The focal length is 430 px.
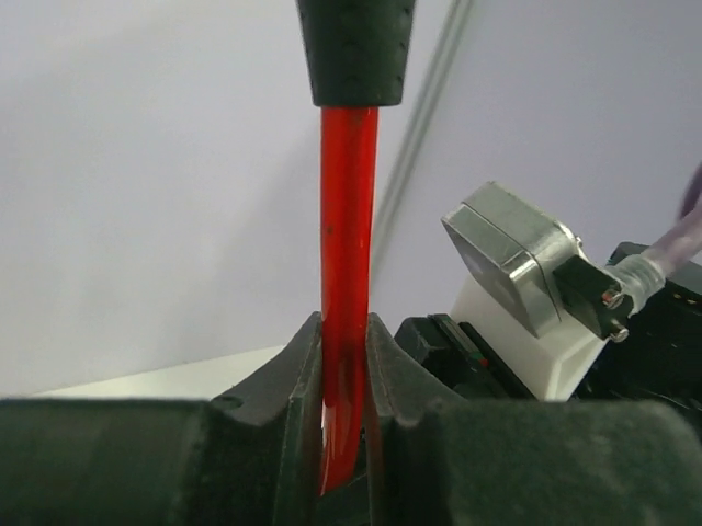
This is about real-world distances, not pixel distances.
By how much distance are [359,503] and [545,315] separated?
0.288 feet

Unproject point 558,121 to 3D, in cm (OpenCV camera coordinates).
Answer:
(29.4, -21.3, 60.6)

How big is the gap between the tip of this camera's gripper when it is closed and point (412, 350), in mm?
31

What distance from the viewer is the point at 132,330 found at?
2.294 feet

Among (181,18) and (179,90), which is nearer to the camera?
(181,18)

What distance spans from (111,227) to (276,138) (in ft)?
0.882

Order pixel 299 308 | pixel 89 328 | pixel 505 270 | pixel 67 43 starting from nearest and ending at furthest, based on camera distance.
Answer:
1. pixel 505 270
2. pixel 67 43
3. pixel 89 328
4. pixel 299 308

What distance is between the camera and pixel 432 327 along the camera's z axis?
0.549 ft

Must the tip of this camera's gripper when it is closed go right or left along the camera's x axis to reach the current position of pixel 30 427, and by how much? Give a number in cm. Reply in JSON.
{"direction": "left", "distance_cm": 2.1}

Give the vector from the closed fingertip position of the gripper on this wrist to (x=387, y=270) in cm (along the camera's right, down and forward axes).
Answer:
(7.6, -1.7, 75.4)

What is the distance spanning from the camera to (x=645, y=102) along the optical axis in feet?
1.711

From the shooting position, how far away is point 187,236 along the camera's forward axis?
0.660m

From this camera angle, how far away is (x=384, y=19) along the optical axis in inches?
2.89

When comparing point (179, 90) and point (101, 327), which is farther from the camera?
point (101, 327)

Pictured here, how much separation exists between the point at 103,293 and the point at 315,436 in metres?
0.650

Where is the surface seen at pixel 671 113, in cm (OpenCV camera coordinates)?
(37.9, -18.6, 50.2)

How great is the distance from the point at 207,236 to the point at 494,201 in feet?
2.018

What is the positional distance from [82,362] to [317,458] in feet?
2.388

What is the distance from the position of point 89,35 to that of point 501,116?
56.6 centimetres

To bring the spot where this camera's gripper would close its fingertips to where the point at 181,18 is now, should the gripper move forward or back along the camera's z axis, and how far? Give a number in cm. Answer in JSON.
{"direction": "forward", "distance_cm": 34.5}

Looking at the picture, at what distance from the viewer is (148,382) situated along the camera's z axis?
0.732 m

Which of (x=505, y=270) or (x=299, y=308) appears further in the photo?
(x=299, y=308)

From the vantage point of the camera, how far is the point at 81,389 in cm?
68.5

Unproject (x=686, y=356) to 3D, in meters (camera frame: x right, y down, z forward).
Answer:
(0.127, 0.033, 0.161)

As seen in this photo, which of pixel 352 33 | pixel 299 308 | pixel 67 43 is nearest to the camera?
pixel 352 33

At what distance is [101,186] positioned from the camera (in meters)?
0.550

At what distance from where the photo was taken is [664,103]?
50.7cm
